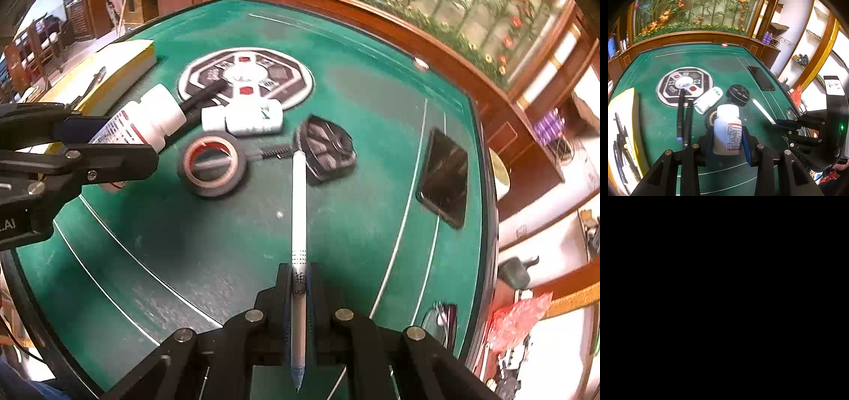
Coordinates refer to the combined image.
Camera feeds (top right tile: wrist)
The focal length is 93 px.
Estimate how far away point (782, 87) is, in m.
0.369
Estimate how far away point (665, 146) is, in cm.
15.2
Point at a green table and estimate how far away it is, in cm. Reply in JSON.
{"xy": [713, 62], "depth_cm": 37.7}
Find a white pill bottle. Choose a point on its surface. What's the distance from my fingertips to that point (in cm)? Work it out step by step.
Where the fingertips would meet: at (727, 128), depth ≈ 13.1 cm
White pill bottle: at (728, 132), depth ≈ 9.5 cm
Ahead = object depth - fingertip depth = 9.5 - 13.1 = -3.6 cm
Right of the fingertips ≈ 0.1 cm
Down from the fingertips ≈ -0.4 cm
Straight-line distance = √(ahead² + right² + down²) = √((-3.6)² + 0.1² + (-0.4)²) = 3.6 cm
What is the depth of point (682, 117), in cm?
19.3
